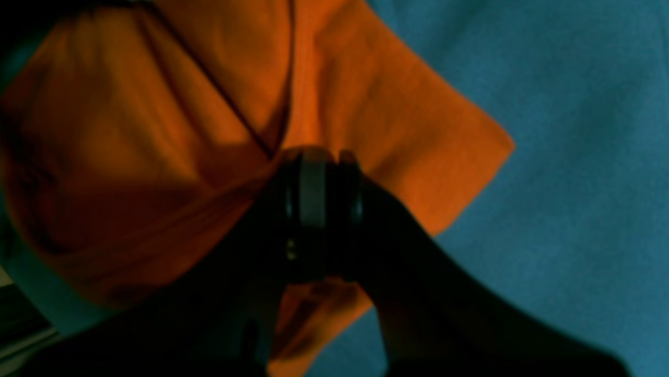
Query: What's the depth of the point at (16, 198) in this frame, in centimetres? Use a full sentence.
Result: In this image, the depth of the point at (16, 198) is roughly 13.6 cm.
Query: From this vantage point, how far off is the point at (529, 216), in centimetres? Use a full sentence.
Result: In camera coordinates, the point at (529, 216) has a depth of 14.6 cm.
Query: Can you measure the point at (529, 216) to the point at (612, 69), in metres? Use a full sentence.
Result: As the crow flies, the point at (529, 216) to the point at (612, 69) is 0.079 m.
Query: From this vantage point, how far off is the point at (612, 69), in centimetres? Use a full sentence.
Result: In this image, the depth of the point at (612, 69) is roughly 14.3 cm.
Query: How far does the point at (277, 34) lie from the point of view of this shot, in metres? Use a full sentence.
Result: The point at (277, 34) lies at roughly 0.143 m from the camera.
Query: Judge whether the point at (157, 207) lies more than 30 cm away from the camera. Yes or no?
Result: no
